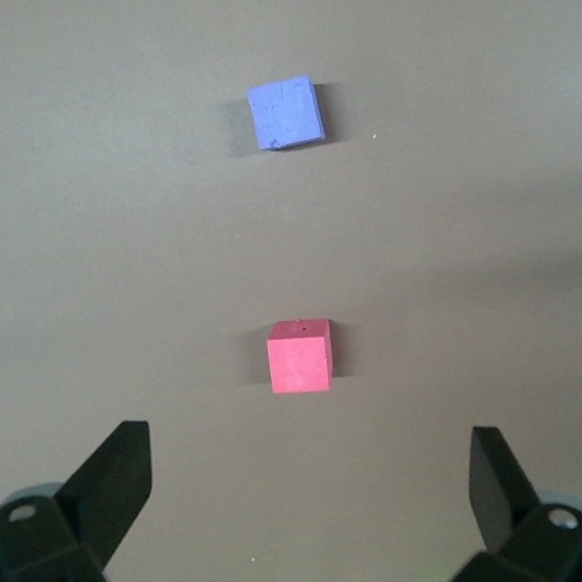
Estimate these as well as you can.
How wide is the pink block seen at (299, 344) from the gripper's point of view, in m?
~0.063 m

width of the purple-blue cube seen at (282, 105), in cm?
~6.1 cm

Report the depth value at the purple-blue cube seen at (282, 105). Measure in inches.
~20.3 in

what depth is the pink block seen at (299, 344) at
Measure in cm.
~55.6 cm

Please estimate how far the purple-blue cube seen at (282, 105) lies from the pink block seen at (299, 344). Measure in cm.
~23.7 cm

